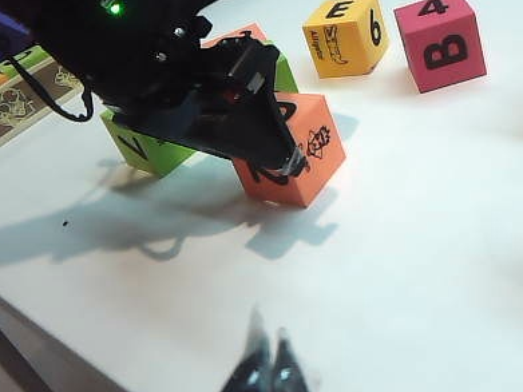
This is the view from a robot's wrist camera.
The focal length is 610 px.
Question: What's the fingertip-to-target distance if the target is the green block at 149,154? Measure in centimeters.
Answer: Approx. 37.2 cm.

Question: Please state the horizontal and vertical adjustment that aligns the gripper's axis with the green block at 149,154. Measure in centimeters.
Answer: Left by 12.8 cm, down by 17.8 cm.

